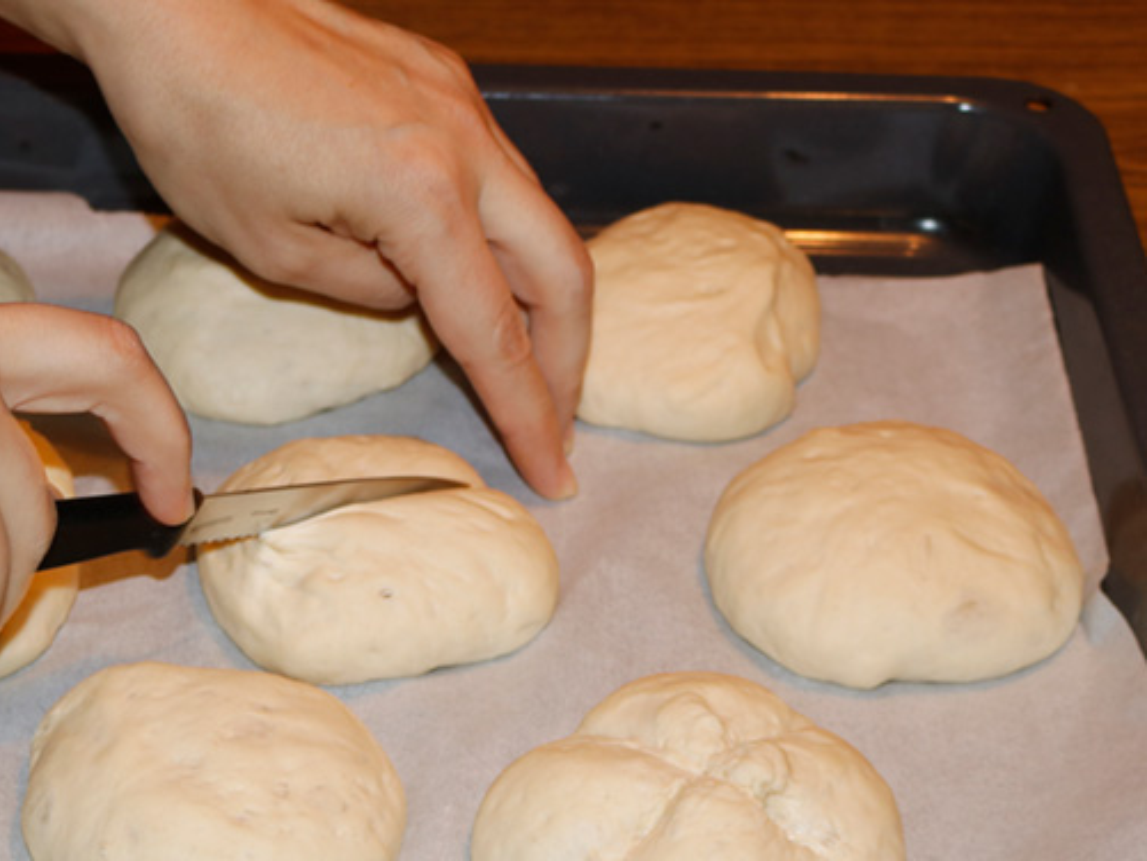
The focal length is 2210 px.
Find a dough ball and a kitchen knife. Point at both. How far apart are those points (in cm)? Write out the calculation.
Dough ball: pixel (894, 559), depth ≈ 55.5 cm
Kitchen knife: pixel (209, 514), depth ≈ 54.1 cm
Gap in the image plane ≈ 17.2 cm
Depth gap = 55.5 - 54.1 = 1.4 cm
Distance = sqrt(gap in the image plane^2 + depth gap^2) = sqrt(17.2^2 + 1.4^2) = 17.3 cm
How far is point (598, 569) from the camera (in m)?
0.583
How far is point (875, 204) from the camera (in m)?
0.658
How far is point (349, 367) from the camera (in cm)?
61.1
